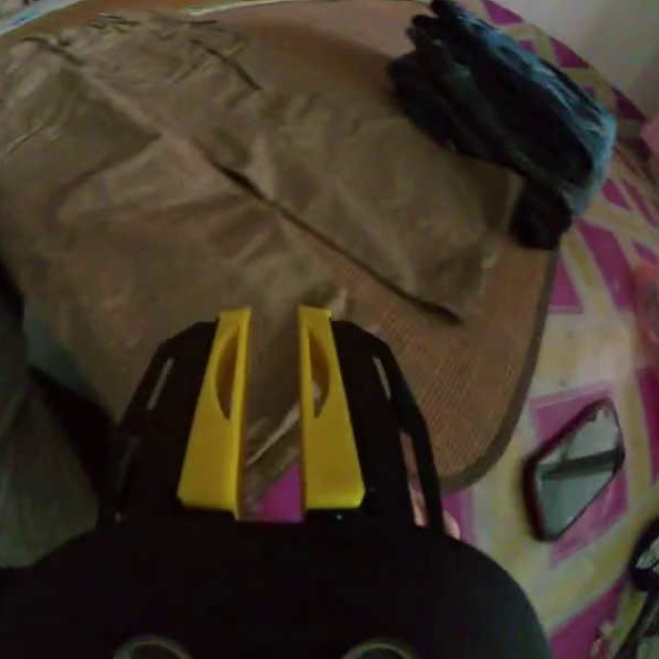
### What distance separates point 95,330 from point 231,245 in centimeters? Reply in plain English.
Looks like 14.0 cm.

### How far into the scene is point 468,421, counting from the camera in centimeters? Reply in plain English.
Its depth is about 26.2 cm.

### quick check: point 458,216 or point 95,330 closer to cam? Reply in plain English.
Point 95,330, it seems.

### Which is at less depth: point 231,245 or point 288,138? Reply in plain English.
Point 231,245.

